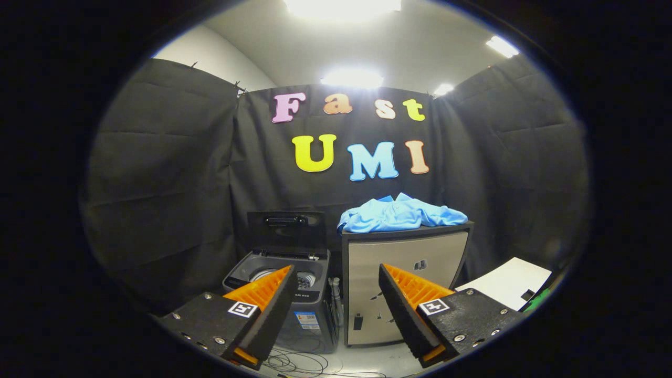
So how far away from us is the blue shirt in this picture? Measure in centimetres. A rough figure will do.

50

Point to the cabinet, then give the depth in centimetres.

407,262, 41 cm

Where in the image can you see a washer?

316,270

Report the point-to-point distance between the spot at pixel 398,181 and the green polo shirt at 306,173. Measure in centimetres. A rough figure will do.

not found

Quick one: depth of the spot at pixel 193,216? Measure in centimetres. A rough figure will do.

69

